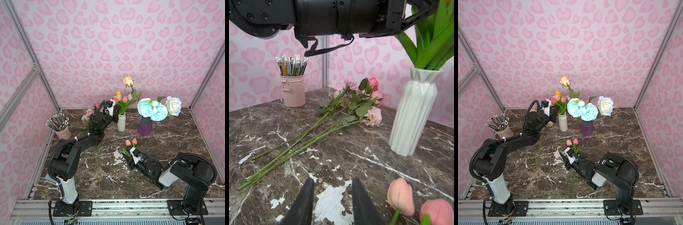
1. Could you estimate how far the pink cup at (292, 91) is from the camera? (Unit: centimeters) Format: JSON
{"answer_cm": 47.5}
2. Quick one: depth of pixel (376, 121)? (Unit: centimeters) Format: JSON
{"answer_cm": 40.3}
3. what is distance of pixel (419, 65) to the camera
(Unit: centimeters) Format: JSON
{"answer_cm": 24.2}
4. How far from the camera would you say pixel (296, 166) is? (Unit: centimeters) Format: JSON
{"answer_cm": 25.8}
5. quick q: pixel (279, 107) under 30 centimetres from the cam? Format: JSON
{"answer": false}
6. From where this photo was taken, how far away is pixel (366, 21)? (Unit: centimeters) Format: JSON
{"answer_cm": 17.1}
